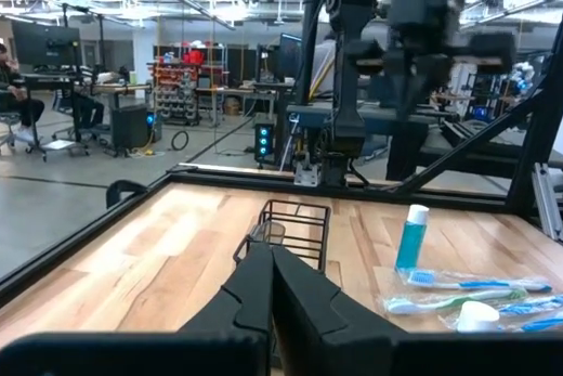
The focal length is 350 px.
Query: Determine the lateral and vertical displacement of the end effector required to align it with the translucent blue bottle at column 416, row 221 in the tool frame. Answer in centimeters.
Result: Move 22.1 cm right and 12.8 cm down.
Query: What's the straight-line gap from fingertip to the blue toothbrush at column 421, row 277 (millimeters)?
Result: About 447 mm straight-line.
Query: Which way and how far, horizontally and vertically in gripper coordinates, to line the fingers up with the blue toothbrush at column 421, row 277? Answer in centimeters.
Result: Go 23.9 cm right and 20.9 cm down.
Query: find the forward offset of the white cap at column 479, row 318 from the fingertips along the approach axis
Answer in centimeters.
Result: About 11.8 cm.
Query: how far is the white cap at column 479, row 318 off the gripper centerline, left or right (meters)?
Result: Approximately 0.170 m right.
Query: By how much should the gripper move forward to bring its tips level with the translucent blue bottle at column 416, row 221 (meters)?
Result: 0.322 m forward.
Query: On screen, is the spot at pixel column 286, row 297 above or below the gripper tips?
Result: The spot at pixel column 286, row 297 appears below the gripper tips in the image.
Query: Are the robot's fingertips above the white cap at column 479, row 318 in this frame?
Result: Yes.
